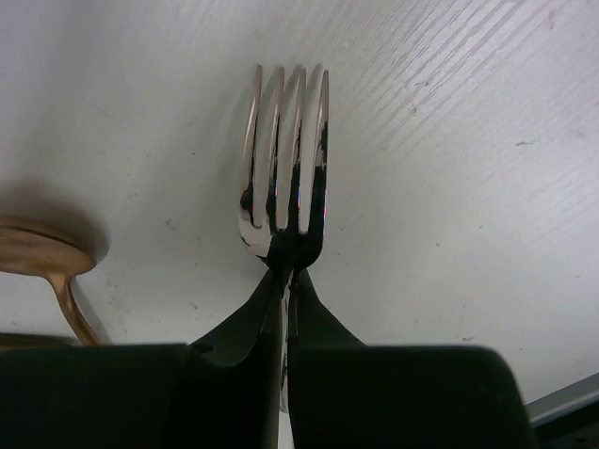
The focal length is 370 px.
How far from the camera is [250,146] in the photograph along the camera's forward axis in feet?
0.385

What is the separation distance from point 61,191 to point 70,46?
0.050m

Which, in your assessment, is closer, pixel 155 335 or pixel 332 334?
pixel 332 334

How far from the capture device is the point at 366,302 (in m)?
0.166

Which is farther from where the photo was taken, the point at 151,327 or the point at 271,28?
the point at 151,327

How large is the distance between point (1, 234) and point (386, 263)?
141 mm

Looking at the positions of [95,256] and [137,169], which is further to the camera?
[95,256]

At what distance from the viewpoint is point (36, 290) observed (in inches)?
6.22

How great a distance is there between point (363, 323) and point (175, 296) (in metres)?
0.086

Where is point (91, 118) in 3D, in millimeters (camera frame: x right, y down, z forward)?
(-64, -33, 114)

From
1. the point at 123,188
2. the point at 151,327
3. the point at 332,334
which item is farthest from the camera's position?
the point at 151,327

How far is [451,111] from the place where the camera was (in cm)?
11.4

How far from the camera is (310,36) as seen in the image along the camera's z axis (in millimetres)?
101

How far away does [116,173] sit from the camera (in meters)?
0.125

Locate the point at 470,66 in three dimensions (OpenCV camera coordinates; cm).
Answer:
(4.9, -4.5, 10.6)

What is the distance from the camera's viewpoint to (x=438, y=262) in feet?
0.500

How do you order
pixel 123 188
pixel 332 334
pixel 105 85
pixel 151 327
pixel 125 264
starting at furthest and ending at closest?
pixel 151 327 > pixel 125 264 > pixel 123 188 > pixel 105 85 > pixel 332 334

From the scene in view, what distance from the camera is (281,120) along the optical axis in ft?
0.371

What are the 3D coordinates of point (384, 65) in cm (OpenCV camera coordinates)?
(2.4, -4.5, 10.6)

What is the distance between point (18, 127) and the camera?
11.5 centimetres

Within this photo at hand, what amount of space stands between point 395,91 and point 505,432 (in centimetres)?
10.0

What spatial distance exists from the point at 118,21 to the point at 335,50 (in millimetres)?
58
